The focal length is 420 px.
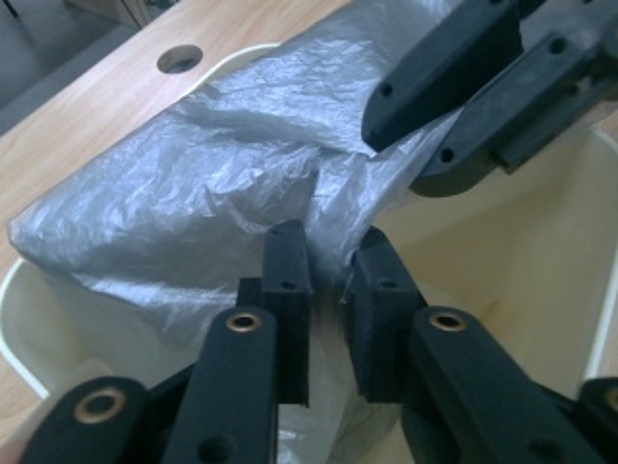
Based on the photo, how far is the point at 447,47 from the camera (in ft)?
0.354

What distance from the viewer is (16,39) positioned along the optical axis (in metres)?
1.582

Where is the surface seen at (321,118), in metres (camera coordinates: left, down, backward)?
(-0.003, -0.030, -0.112)

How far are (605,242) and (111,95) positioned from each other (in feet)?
1.378

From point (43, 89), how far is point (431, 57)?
1657mm

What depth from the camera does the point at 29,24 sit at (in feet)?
5.377

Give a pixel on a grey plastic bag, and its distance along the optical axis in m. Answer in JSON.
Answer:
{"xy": [197, 182], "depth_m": 0.102}

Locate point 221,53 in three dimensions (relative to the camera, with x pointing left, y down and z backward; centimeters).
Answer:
(9.1, -18.4, -42.6)

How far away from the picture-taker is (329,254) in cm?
9.3

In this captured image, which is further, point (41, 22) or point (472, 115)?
point (41, 22)

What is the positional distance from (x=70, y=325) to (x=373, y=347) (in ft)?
0.354

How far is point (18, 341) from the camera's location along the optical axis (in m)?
0.120

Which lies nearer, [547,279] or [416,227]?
[547,279]

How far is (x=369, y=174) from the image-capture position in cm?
9.8

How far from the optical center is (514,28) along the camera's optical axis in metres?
0.105

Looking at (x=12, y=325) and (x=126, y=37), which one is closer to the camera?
(x=12, y=325)

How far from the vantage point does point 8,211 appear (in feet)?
1.091

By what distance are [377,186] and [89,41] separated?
180.4 centimetres
